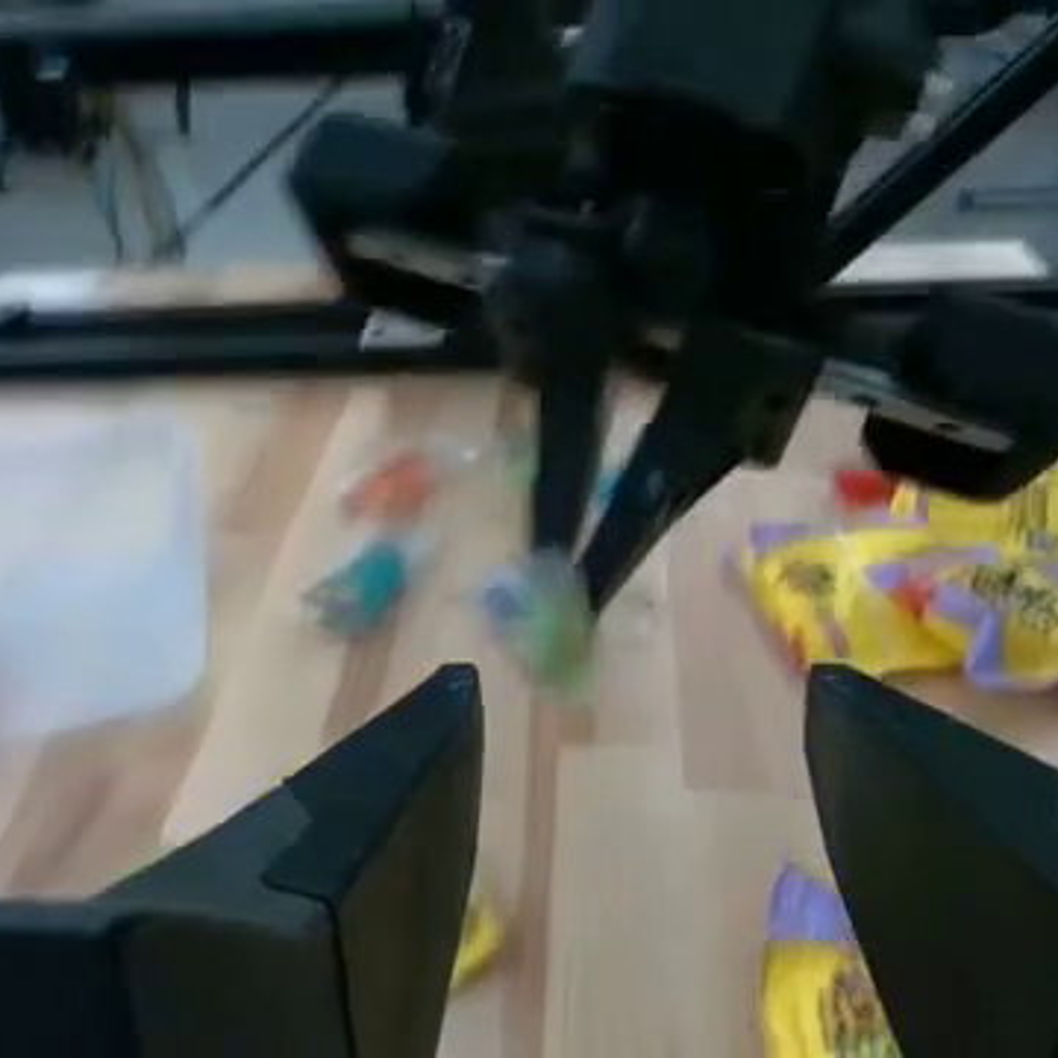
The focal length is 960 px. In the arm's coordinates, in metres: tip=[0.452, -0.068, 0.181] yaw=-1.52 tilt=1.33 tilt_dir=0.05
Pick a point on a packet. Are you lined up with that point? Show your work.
Packet: pixel (824, 1015)
Going straight down, the gripper lands: below the image
Offset right in the image ~ 0.053 m
Offset up in the image ~ 0.054 m
Image right, in the arm's axes = (cos(yaw), sin(yaw)) = (cos(-1.52), sin(-1.52)) = (0.051, -0.999)
Image up, in the arm's axes = (-sin(yaw), cos(yaw)) = (0.999, 0.051)
Move = offset right * image right + offset up * image up = 0.053 * (0.051, -0.999) + 0.054 * (0.999, 0.051) = (0.057, -0.050) m
Target = tip + move = (0.452, -0.068) + (0.057, -0.050) = (0.509, -0.118) m
Distance to move = sqrt(0.057**2 + (-0.050)**2) = 0.076 m
Lined up (within 0.02 m)? 0.076 >= 0.02, so no
